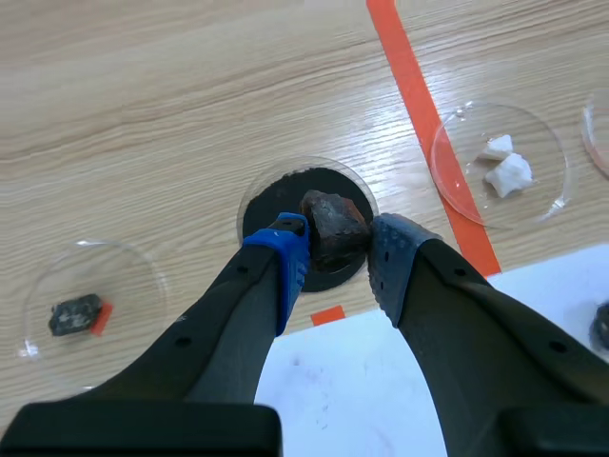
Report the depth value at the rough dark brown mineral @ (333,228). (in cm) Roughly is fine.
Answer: 14 centimetres
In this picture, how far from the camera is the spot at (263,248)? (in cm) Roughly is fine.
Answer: 11 centimetres
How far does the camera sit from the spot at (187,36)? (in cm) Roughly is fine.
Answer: 29 centimetres
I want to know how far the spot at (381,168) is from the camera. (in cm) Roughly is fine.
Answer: 25 centimetres
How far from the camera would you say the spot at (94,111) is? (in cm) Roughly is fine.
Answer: 27 centimetres
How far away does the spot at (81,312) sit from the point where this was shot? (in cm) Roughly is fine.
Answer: 22 centimetres
